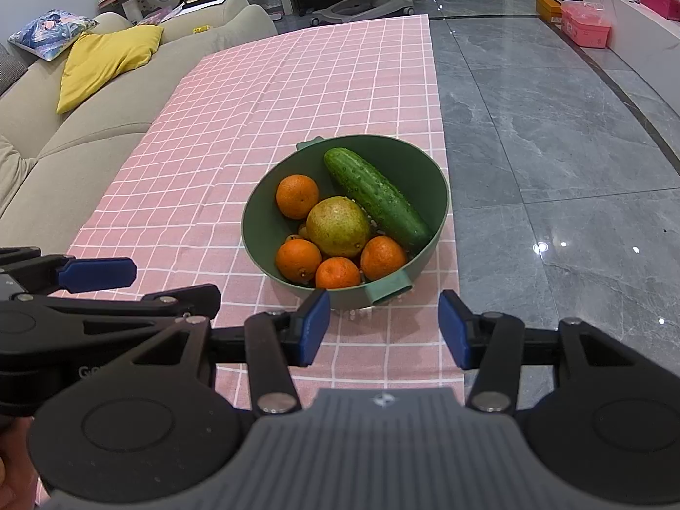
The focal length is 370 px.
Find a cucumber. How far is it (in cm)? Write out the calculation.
Location: (364, 184)
Edge pixels: (365, 209), (391, 183)
Apparent span = sqrt((391 - 365)**2 + (209 - 183)**2) = 37 px
Physical span ~ 3.6 cm
Distance = focal length * physical span / apparent span = 370 * 3.6 / 37 = 36.0 cm
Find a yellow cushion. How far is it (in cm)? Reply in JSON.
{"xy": [98, 59], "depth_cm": 99.5}
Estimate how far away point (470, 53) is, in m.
1.615
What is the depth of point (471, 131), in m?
1.188
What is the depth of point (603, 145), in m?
1.065
